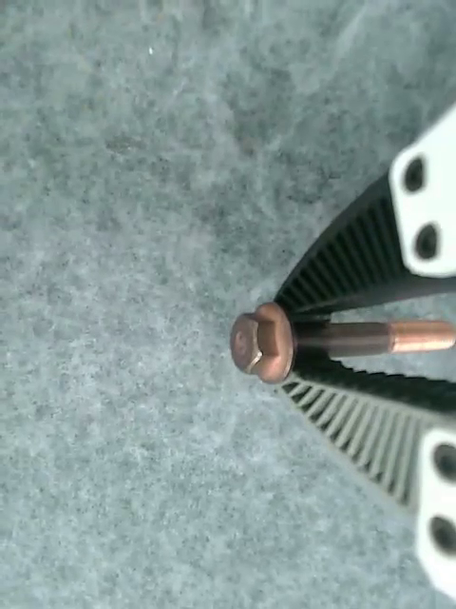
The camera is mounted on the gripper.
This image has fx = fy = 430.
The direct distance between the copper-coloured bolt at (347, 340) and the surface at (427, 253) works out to 5.1cm.
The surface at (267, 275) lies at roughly 16.2cm from the camera.
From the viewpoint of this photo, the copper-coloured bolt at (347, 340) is 12.1cm away.
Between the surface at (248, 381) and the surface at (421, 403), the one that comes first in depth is the surface at (421, 403).
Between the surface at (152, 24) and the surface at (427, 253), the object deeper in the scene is the surface at (152, 24).
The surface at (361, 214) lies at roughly 8.8cm from the camera.
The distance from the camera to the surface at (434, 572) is 7.0cm.
